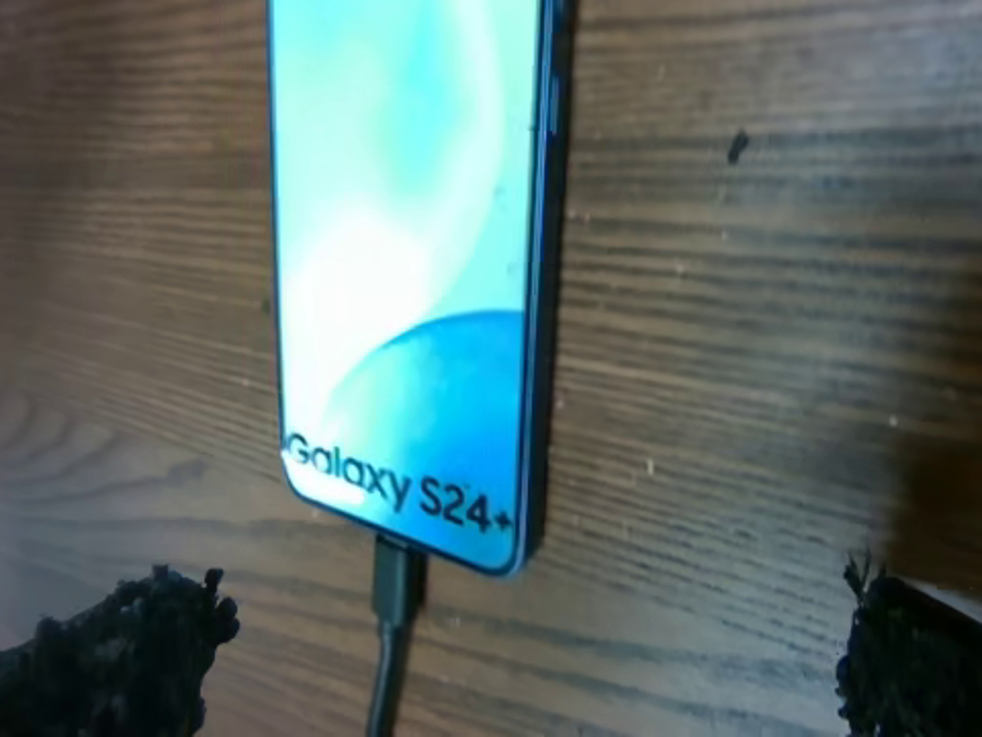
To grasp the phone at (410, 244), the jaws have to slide left.
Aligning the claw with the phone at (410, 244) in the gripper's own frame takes 2.7 cm to the left and 3.6 cm up.
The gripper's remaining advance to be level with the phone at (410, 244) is 6.5 cm.
